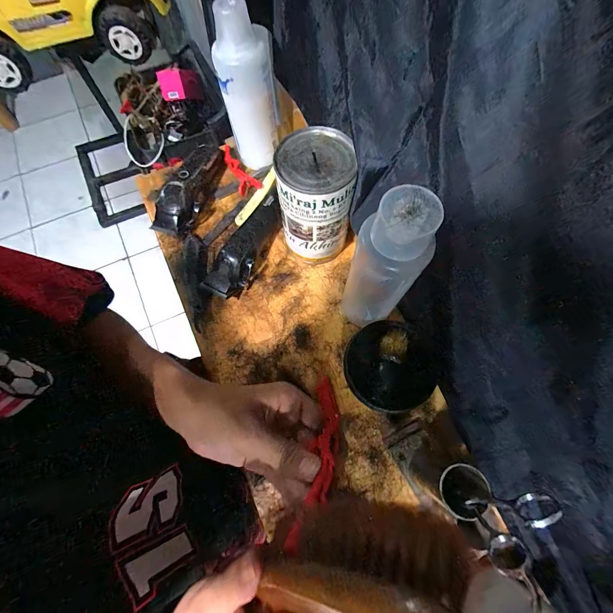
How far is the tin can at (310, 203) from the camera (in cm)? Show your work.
Endpoints: (314, 126), (314, 262)
Actual size ≈ 16.6 cm
Apparent size = 262 − 126 = 136 px
Focal length ≈ 300 px
Distance from the camera = focal length × actual size ÷ apparent size = 300 × 16.6 ÷ 136 = 36.6 cm
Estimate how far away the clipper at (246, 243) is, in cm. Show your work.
Endpoints: (276, 188), (218, 296)
Actual size ≈ 16.7 cm
Apparent size = √((276 − 218)² + (296 − 188)²) = 123 px
Distance from the camera = focal length × actual size ÷ apparent size = 300 × 16.7 ÷ 123 = 40.7 cm
